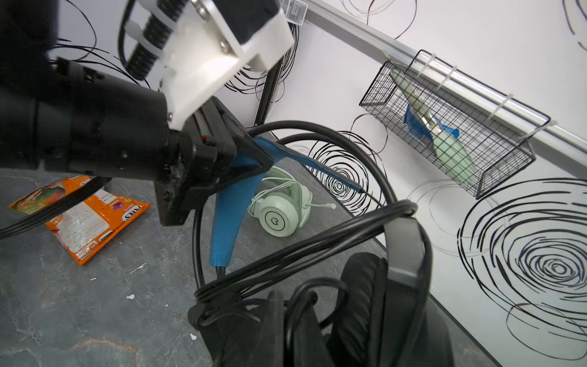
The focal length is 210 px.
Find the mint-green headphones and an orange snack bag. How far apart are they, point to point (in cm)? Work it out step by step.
Mint-green headphones: at (282, 210), depth ≈ 45.1 cm
Orange snack bag: at (84, 227), depth ≈ 34.3 cm
Difference in the image plane ≈ 32.9 cm
Depth difference = 45.1 − 34.3 = 10.8 cm
Total distance = √(difference in the image plane² + depth difference²) = √(32.9² + 10.8²) = 34.6 cm
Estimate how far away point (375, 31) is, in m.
0.514
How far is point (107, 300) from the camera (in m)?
0.317
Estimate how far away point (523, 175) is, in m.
0.425
